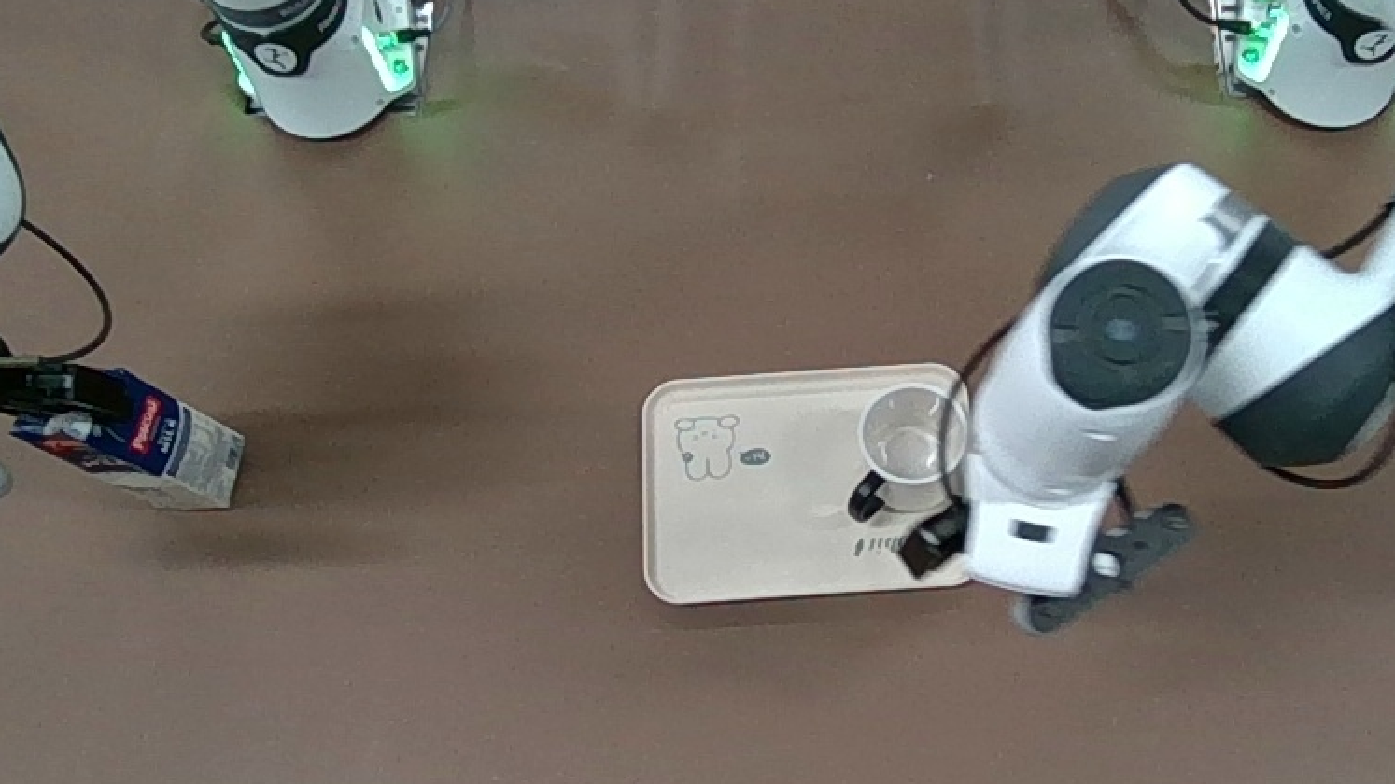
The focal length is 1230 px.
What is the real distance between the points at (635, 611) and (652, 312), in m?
0.303
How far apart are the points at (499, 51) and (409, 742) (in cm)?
73.6
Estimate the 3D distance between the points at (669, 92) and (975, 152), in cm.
32.5
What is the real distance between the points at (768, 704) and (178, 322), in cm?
70.2
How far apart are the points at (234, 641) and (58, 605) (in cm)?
16.7
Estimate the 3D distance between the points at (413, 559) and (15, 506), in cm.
38.2
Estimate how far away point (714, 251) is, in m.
1.229
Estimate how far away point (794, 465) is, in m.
1.143
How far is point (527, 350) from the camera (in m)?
1.195
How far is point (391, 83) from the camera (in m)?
1.276
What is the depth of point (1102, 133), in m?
1.271
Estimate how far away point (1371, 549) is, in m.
1.108
